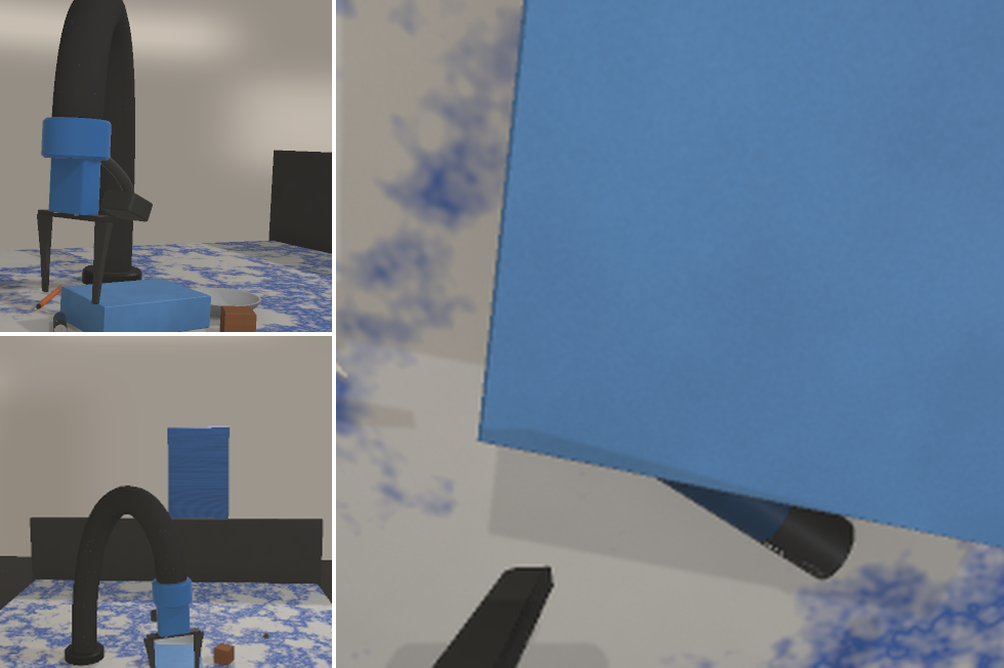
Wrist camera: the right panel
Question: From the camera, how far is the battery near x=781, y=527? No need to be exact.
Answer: About 13 centimeters.

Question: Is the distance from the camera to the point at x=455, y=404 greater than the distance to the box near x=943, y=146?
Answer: Yes.

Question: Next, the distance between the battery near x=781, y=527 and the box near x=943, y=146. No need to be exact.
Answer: About 8 centimeters apart.

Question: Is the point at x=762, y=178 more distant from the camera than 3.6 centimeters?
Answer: Yes.

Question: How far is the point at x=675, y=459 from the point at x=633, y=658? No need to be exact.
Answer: Best guess: 9 centimeters.

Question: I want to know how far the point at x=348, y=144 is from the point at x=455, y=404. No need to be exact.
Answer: My estimate is 5 centimeters.

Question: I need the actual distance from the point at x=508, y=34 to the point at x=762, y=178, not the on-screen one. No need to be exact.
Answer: Best guess: 6 centimeters.

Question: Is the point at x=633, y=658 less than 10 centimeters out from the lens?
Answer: No.

